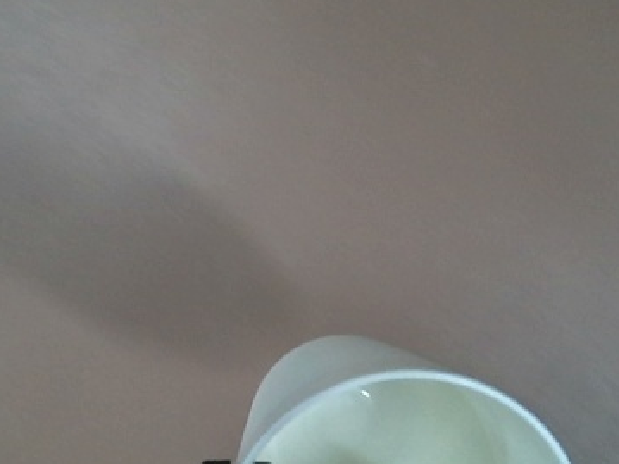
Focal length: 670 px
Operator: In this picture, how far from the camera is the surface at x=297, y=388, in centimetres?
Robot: The surface at x=297, y=388 sits about 15.0 cm away.
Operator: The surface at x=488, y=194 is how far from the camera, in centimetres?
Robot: Around 30.3 cm.
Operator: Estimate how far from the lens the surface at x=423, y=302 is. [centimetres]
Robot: Around 30.3 cm.
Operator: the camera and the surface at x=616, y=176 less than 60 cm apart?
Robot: Yes
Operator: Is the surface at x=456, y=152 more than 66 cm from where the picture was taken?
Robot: No
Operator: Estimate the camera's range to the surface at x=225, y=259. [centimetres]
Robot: I'd say 29.9 cm.
